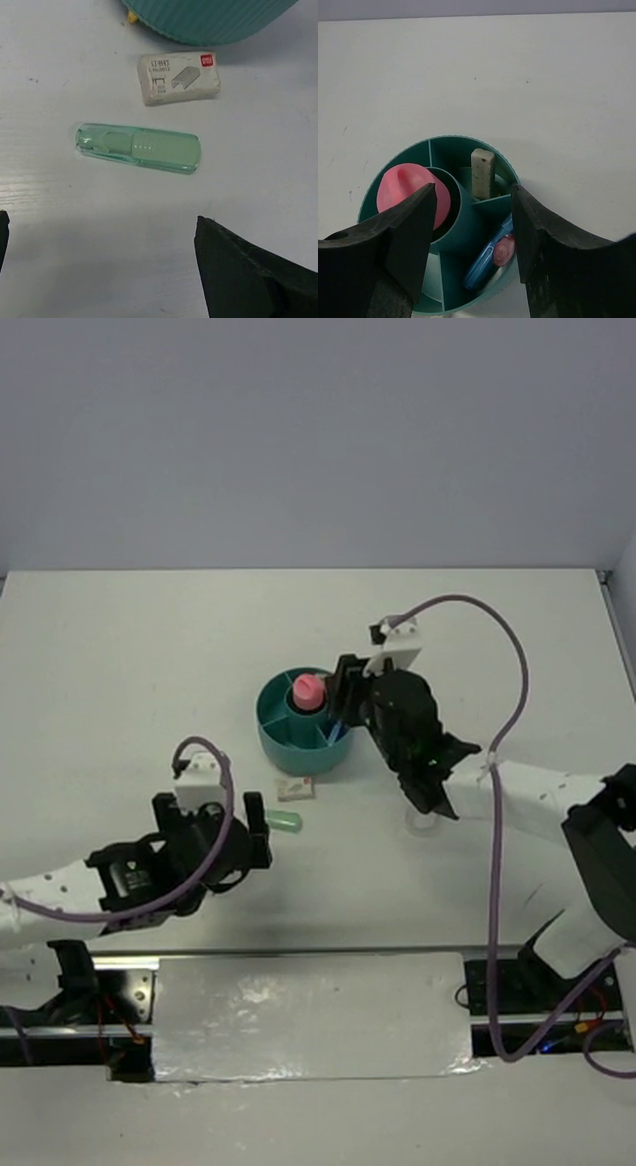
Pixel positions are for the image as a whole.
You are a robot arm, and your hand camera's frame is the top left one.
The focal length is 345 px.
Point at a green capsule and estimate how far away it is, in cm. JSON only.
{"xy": [137, 147], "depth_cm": 22.6}
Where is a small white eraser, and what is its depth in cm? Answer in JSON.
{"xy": [179, 77], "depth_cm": 23.4}
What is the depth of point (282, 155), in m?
0.26
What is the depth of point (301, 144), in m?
0.27
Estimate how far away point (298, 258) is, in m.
0.25
